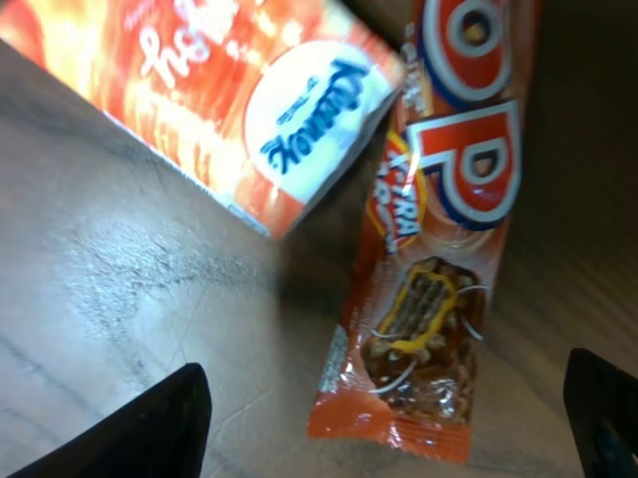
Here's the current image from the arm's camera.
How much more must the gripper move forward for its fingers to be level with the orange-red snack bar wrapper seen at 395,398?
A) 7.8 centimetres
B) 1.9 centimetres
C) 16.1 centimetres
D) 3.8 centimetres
B
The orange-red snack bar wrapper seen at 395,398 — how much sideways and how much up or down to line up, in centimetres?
0.5 centimetres to the right / 2.0 centimetres down
